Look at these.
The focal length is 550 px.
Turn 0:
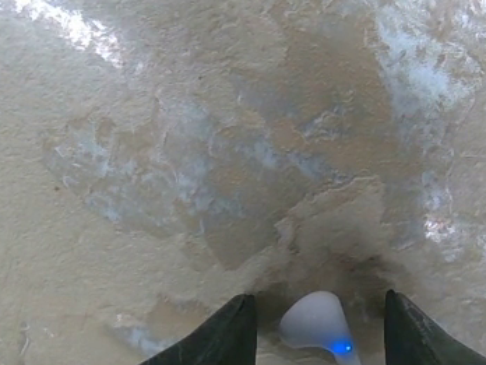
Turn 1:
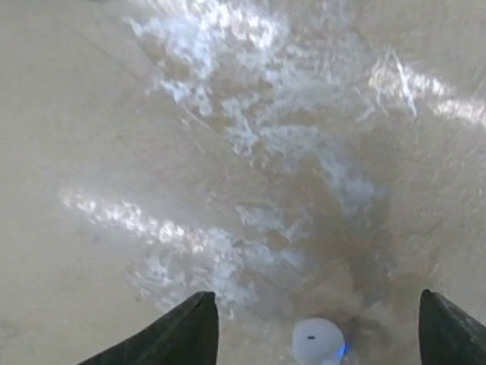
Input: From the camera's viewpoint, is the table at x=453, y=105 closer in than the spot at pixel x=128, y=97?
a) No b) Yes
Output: b) Yes
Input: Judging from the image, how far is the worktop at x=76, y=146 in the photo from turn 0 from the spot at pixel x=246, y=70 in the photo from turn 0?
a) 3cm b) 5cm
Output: b) 5cm
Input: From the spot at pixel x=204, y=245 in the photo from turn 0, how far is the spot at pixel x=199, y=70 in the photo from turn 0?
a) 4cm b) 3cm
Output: a) 4cm
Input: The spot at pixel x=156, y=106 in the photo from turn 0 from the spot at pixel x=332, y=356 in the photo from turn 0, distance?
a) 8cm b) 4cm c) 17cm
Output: a) 8cm
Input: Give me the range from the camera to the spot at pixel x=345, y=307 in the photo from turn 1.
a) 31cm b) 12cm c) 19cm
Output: c) 19cm
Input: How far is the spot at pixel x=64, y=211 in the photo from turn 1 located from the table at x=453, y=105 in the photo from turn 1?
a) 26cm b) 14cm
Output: b) 14cm
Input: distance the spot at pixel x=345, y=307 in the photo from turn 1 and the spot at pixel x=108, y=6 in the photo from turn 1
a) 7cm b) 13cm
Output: b) 13cm
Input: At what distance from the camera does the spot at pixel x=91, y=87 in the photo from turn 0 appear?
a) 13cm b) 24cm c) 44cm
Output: a) 13cm
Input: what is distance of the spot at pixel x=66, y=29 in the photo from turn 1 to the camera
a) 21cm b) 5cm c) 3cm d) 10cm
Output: a) 21cm
